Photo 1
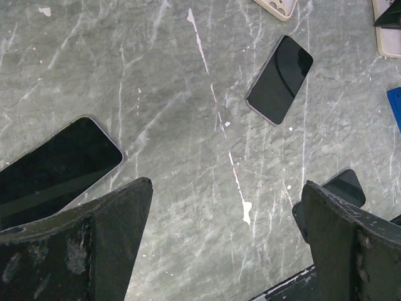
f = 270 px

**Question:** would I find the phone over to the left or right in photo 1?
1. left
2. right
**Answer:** 2. right

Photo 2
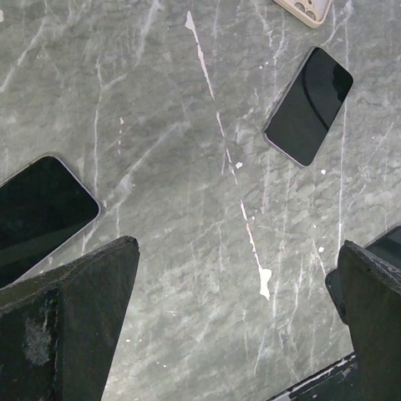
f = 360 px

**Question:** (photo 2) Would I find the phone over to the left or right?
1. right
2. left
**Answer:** 1. right

